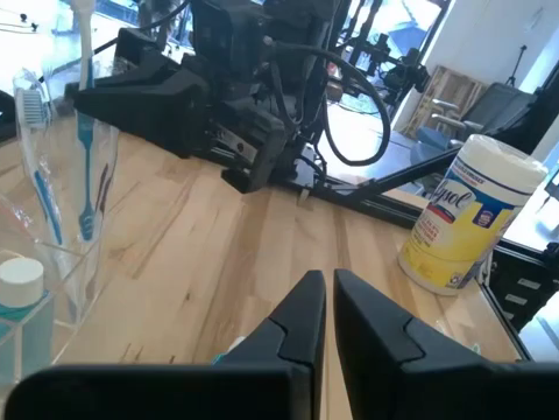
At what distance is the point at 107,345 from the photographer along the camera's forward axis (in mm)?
310

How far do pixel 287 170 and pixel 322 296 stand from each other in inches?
23.12

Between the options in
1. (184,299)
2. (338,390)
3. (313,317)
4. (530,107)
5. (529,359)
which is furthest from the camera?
(530,107)

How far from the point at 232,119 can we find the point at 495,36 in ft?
16.752

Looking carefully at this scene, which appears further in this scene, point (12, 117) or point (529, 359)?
point (12, 117)

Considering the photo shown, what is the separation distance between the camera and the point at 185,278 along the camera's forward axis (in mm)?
404

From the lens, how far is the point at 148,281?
38.2 cm

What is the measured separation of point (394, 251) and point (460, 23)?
4.686 meters

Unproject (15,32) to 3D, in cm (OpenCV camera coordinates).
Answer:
(-241.1, -162.6, 354.7)

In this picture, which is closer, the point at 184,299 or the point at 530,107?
the point at 184,299

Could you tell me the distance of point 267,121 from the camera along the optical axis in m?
0.251

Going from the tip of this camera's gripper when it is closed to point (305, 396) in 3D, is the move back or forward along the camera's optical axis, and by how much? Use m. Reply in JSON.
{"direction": "back", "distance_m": 0.071}

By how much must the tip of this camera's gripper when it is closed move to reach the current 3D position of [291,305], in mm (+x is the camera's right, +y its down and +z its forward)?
(-13, 0, -29)

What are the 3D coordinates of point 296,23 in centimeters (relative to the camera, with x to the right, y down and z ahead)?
(1.4, -15.6, 31.7)

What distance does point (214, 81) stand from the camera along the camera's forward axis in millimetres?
287

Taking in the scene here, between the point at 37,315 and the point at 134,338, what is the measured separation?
0.103 m

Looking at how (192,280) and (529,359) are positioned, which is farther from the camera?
(529,359)

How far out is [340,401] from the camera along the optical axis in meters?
0.332

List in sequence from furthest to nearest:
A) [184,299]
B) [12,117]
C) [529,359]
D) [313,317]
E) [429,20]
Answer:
[429,20] → [12,117] → [529,359] → [184,299] → [313,317]

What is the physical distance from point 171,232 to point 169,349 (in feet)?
0.548

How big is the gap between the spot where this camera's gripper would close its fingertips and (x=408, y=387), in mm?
55

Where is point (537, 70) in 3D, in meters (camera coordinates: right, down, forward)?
(3.052, -1.649, 4.296)

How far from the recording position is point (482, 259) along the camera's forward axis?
0.512m

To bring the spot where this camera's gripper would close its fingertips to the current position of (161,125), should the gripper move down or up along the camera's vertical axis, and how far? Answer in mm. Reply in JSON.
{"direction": "up", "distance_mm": 78}

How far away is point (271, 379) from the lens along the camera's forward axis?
3.5 centimetres

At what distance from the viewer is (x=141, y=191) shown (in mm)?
515

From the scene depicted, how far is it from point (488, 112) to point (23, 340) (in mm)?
3386
